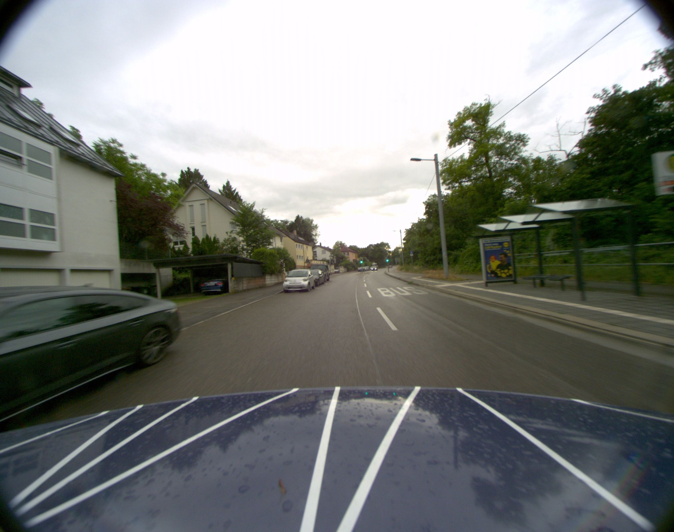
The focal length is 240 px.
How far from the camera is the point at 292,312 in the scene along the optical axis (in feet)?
29.6

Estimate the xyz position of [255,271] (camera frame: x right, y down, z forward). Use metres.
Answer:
(-6.74, 0.19, 19.33)

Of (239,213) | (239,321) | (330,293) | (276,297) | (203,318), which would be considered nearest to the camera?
(239,321)

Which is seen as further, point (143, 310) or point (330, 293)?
point (330, 293)

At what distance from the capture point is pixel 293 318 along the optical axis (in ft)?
26.2

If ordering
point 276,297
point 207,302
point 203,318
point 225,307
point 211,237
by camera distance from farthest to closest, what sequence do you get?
point 211,237
point 276,297
point 207,302
point 225,307
point 203,318

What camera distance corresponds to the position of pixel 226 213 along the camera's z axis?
29.9 m

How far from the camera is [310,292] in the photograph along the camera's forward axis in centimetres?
1597

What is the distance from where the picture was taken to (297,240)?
5458cm

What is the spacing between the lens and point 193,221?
30.5 metres

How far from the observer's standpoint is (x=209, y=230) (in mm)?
30103

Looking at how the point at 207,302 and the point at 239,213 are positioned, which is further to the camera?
the point at 239,213

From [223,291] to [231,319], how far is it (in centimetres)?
908

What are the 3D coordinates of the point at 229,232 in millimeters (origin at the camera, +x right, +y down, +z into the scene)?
(-13725, -4619, 29968)

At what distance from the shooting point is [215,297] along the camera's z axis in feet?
48.5

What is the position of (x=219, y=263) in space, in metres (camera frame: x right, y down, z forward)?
(-8.19, -0.37, 16.34)

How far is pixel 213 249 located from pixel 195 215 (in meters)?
7.58

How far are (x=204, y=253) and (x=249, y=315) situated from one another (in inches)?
744

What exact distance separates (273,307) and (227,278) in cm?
880

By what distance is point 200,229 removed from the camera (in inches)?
1237

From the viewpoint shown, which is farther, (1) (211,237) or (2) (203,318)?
(1) (211,237)

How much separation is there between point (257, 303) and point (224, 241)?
52.0 ft

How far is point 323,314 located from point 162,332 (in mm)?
4978
